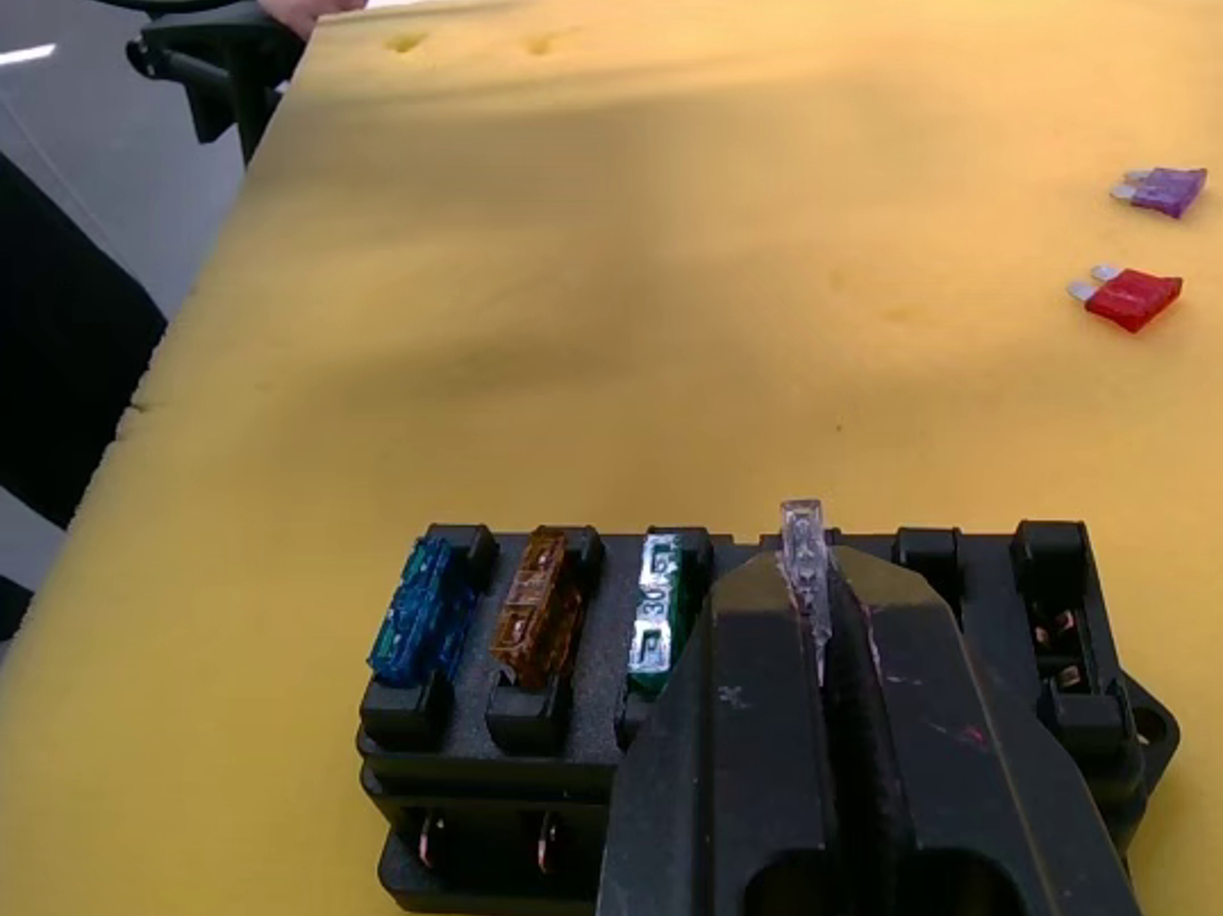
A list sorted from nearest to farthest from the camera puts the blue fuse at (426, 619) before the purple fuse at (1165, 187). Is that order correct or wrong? correct
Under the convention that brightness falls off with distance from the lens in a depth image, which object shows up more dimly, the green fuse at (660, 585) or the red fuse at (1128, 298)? the red fuse
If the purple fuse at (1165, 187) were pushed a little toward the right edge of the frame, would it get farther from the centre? yes
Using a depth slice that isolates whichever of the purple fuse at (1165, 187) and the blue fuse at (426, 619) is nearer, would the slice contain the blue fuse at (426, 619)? yes
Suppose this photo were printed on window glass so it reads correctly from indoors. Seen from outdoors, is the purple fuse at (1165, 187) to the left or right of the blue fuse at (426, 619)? left
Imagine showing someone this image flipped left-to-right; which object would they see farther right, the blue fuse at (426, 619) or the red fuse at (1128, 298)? the blue fuse
